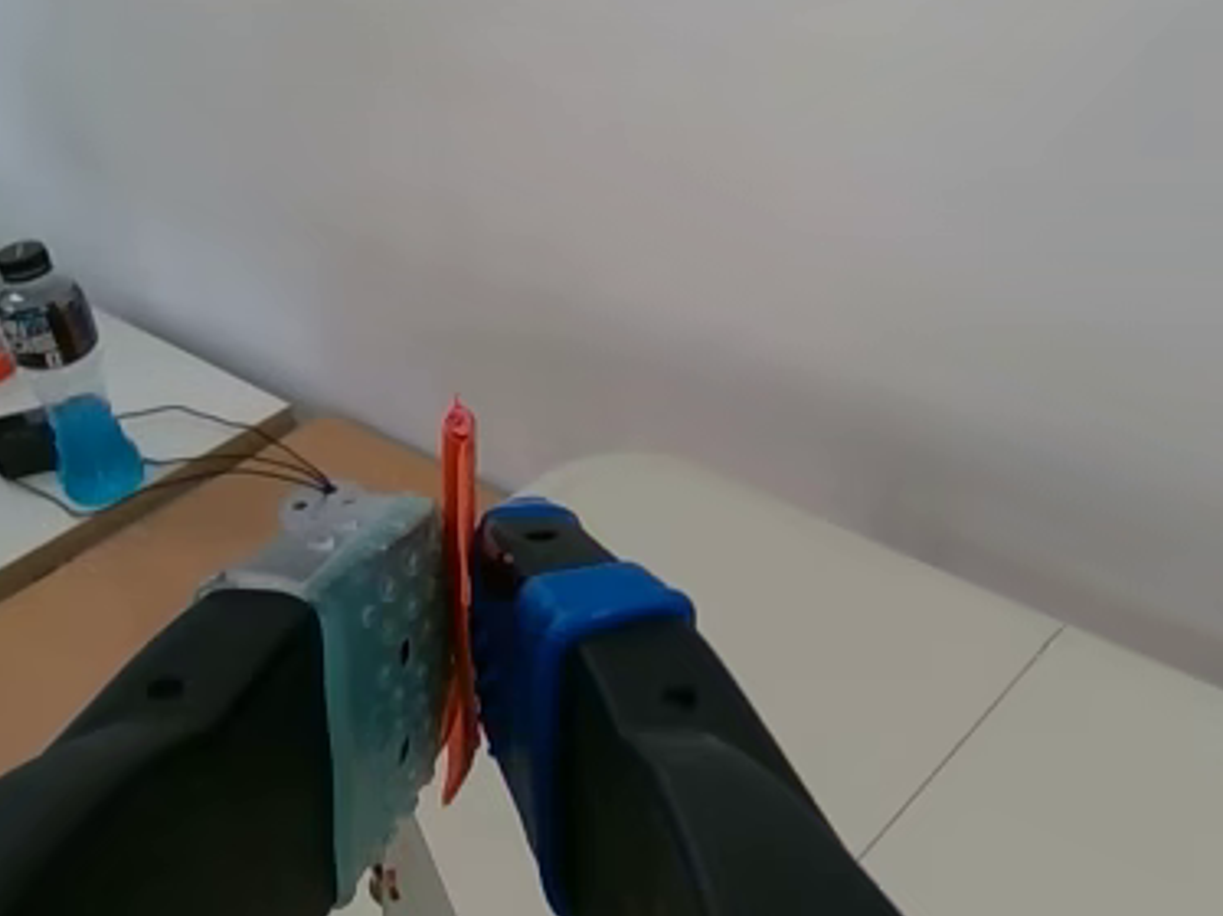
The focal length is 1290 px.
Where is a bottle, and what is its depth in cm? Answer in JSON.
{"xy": [47, 318], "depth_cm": 98.2}
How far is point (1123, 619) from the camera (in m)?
0.716
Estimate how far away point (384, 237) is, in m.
0.992
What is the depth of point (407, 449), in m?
1.127
